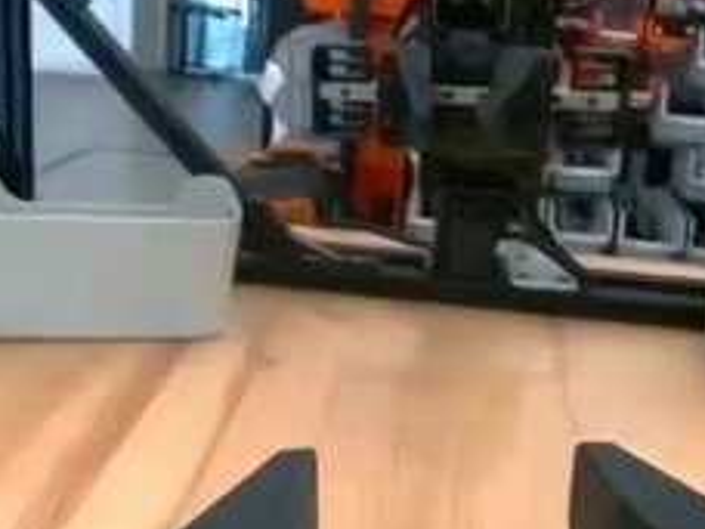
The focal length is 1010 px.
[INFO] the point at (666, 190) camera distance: 237 centimetres
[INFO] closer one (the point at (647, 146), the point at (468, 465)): the point at (468, 465)
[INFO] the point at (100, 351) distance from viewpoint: 62 centimetres
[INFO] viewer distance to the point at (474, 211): 74 centimetres
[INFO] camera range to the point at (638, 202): 242 centimetres
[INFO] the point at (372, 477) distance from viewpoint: 49 centimetres
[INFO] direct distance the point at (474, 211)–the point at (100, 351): 29 centimetres
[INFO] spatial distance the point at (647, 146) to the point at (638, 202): 15 centimetres
